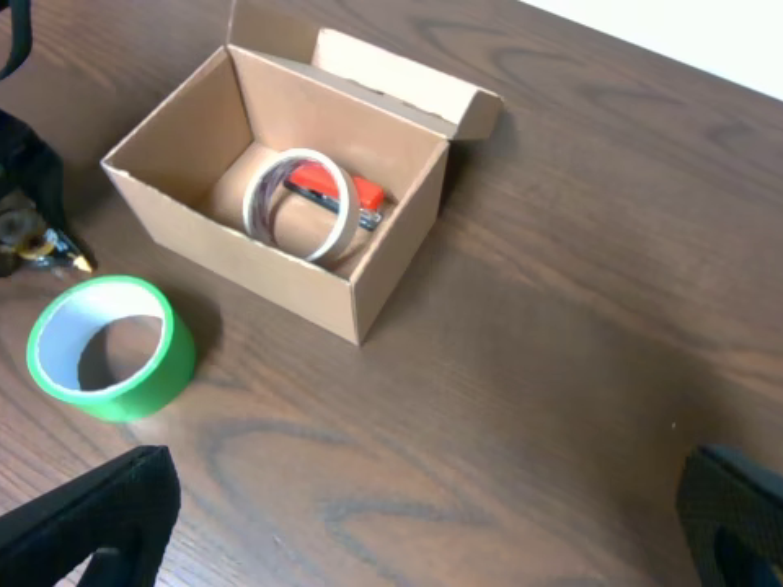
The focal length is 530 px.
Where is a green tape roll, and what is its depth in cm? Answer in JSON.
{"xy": [111, 299], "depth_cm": 37.1}
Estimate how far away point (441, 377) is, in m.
0.39
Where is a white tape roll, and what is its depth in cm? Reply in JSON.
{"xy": [274, 172], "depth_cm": 42.0}
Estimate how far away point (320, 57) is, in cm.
51.3
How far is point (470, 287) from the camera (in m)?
0.43
